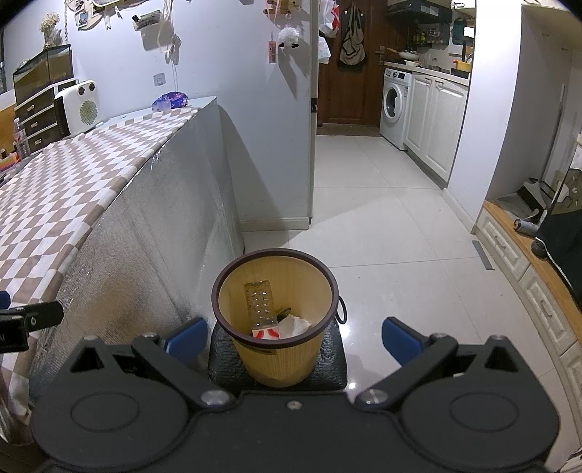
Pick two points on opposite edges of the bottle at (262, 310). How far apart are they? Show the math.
True size ≈ 5.6 cm
Edge pixels: (248, 313), (273, 309)
Size in pixels = √((273 - 248)² + (313 - 309)²) = 25 px
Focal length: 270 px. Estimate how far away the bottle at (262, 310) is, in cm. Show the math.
Depth = focal length · true size / size in pixels = 270 · 5.6 / 25 = 60.5 cm
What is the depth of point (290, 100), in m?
1.041
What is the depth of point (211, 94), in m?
0.987
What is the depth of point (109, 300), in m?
0.304
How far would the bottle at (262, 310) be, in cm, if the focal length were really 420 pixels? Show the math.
Depth = focal length · true size / size in pixels = 420 · 5.6 / 25 = 94.1 cm
